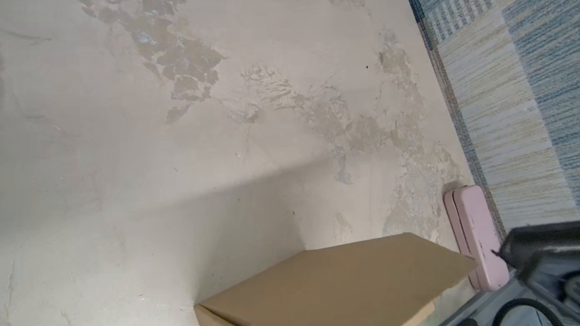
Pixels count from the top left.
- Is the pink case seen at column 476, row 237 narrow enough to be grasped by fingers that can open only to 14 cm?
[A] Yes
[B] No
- [A]
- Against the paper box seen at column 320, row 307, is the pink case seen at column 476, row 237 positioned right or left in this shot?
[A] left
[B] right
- [B]
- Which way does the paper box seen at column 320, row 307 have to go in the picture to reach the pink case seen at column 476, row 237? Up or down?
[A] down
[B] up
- [B]
